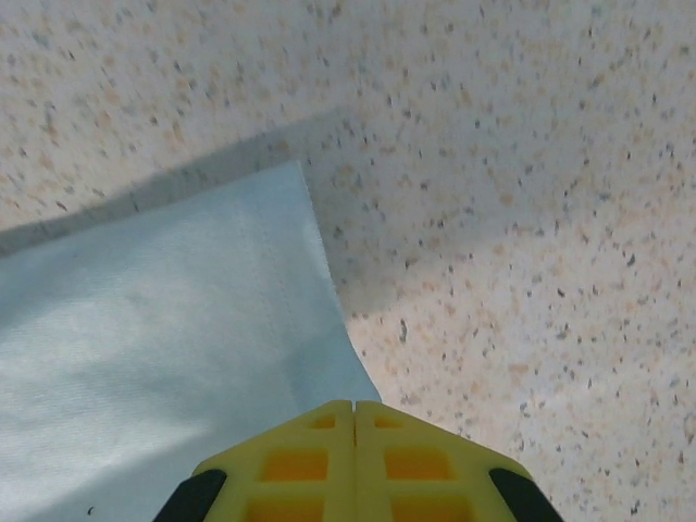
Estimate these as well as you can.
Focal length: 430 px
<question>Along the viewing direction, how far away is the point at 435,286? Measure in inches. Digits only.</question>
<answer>5.7</answer>
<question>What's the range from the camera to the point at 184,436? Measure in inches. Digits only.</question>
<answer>5.5</answer>
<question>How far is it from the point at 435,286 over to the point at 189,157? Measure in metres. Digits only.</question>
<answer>0.090</answer>
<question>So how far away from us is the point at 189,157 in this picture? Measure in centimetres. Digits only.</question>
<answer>13.2</answer>
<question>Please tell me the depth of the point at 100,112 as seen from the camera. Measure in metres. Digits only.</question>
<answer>0.128</answer>
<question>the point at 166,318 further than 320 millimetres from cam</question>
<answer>No</answer>
